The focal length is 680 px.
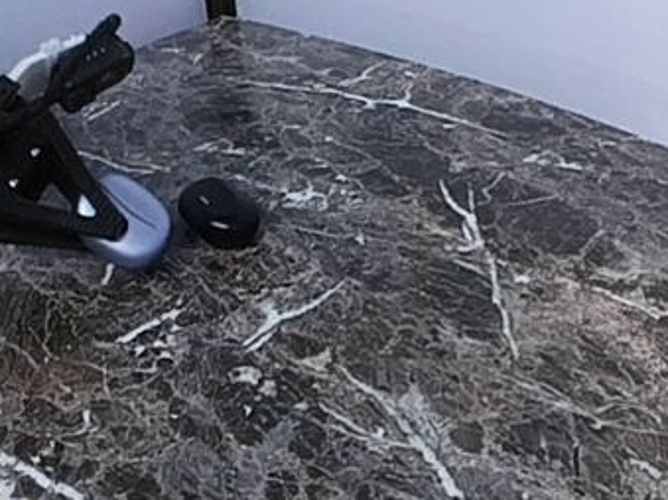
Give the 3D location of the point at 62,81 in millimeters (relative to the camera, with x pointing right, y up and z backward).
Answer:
(-163, 102, -377)

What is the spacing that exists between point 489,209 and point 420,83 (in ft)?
0.697

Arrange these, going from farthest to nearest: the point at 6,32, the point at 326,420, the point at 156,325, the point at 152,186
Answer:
the point at 6,32
the point at 152,186
the point at 156,325
the point at 326,420

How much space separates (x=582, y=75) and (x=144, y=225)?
0.394m

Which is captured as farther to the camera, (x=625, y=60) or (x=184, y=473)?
(x=625, y=60)

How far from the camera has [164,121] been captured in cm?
57.0

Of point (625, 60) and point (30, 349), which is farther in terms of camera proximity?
point (625, 60)

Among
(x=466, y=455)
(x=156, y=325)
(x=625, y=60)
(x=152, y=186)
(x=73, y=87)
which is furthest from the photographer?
(x=625, y=60)

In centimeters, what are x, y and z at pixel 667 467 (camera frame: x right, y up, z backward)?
(14.5, -9.4, -25.9)

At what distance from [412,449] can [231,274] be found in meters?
0.160

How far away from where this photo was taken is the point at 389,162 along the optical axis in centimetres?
48.1

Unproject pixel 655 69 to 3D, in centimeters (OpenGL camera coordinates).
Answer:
(26.1, 15.4, -50.3)

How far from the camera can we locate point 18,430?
0.996 ft

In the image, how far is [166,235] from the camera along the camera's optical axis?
1.271 ft

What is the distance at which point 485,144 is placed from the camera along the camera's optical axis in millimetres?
497

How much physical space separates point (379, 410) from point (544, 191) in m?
0.216

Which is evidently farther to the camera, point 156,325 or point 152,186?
point 152,186

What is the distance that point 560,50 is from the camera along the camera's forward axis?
56.1 cm

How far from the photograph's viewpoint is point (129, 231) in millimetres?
386

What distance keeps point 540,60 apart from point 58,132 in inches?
16.60

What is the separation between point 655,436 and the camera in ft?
0.896

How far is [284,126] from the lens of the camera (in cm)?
53.9

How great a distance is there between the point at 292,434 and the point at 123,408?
87 mm
